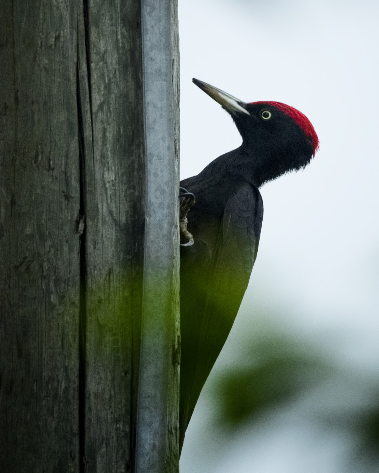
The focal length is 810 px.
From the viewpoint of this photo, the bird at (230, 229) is 800 mm away.
